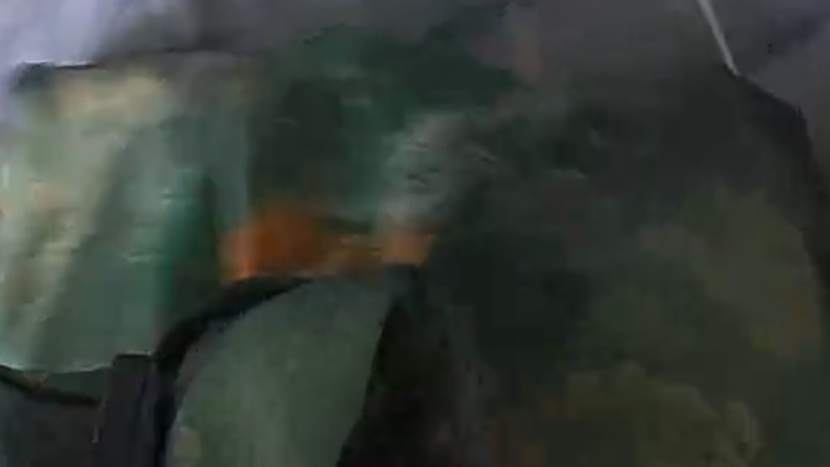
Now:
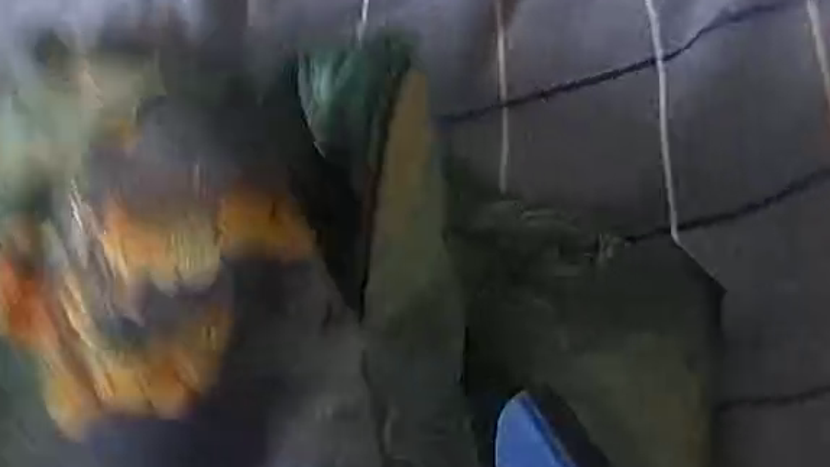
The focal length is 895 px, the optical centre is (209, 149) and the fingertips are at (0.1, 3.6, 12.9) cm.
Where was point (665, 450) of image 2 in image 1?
[772, 320]
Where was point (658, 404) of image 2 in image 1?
[751, 266]
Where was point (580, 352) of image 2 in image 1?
[635, 227]
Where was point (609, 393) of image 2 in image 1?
[682, 267]
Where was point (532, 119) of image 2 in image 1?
[546, 2]
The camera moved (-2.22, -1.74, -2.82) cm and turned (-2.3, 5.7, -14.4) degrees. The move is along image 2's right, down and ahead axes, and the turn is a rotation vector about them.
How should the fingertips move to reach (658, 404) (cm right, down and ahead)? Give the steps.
Match in image 1: (751, 266)
Lens distortion: significant, but it mostly cancels in the depth
With the camera's turn undone = (751, 266) rotated by (2.3, -5.7, 14.4) degrees = (595, 338)
Parallax in y = 338 - 404 = -66 px
Pixels from centre = 338 - 149 = 189 px
Depth = (focal length * move down - pixels from centre * move ahead) / parallax = (895 * (-1.74) - 189 * (-2.82)) / (-66) = (-1557.3 - (-532.98)) / (-66) = -1024.32 / (-66) = 15.5 cm
Right of the camera: about 8.8 cm
Down from the camera: about 5.0 cm
From the fingertips = (right, down, depth) - fingertips = (8.8, 5.0, 15.5) - (0.1, 3.6, 12.9) = (8.7, 1.4, 2.6) cm
Between the fingers? no
